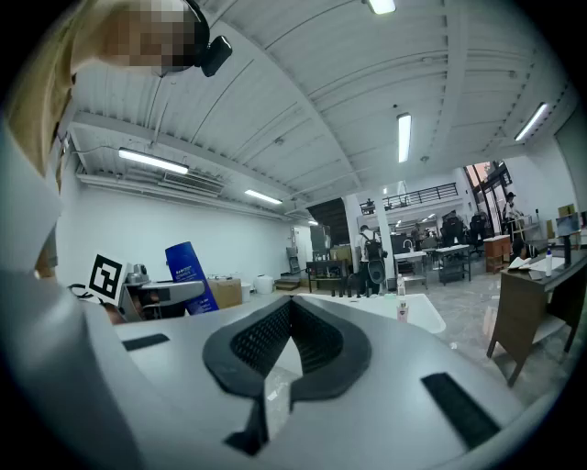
Tell me if point 223,196 is beyond 6 meters from the camera. True or false?
False.

Point 203,231 — depth? Round it.
The distance from the camera to point 203,231 is 3.2 meters.

Give me the depth of point 299,101. Round it.
From the viewpoint of this photo, point 299,101 is 1.2 meters away.

